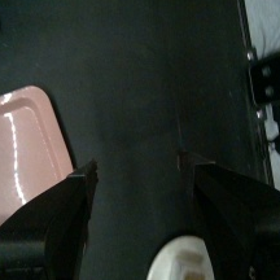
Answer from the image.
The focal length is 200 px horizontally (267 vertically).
Let me know the depth of the point at (3, 258).
6.8 centimeters

Need depth of the point at (272, 213) from the camera.
7.5 centimeters

Need depth of the point at (21, 259) from the camera.
6.8 centimeters

How far is the point at (35, 253) from me, looking through this camera?
6.9 centimeters

How far from the camera would you say the point at (278, 216) is?
7.4 centimeters

how far away is the point at (34, 266) from the camera in this shot
6.9 centimeters

